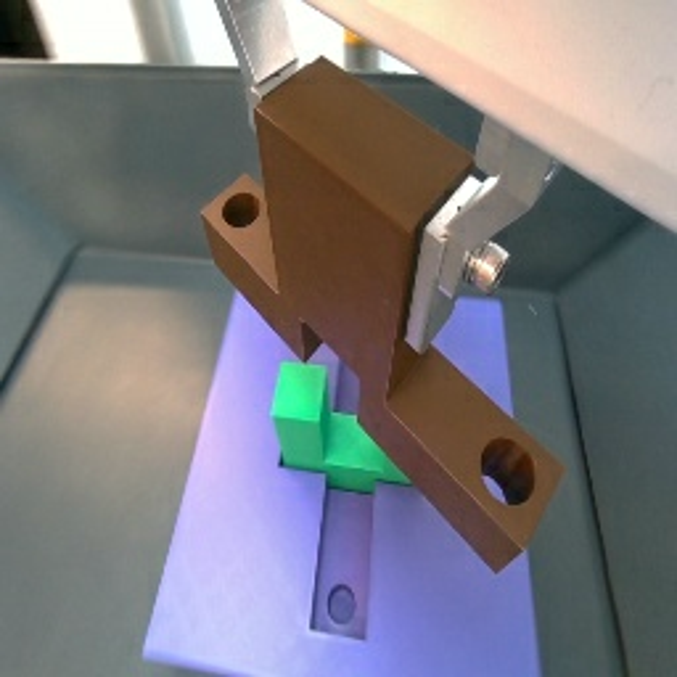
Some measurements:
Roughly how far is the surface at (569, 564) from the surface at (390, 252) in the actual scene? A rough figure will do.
~288 mm
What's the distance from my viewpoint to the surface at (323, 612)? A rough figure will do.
~267 mm
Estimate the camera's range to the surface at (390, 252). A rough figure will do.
~113 mm
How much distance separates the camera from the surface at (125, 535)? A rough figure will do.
~326 mm
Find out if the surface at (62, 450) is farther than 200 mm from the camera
Yes
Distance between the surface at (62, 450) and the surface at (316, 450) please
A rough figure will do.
~245 mm
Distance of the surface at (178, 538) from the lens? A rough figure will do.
~271 mm
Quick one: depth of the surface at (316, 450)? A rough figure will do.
~273 mm
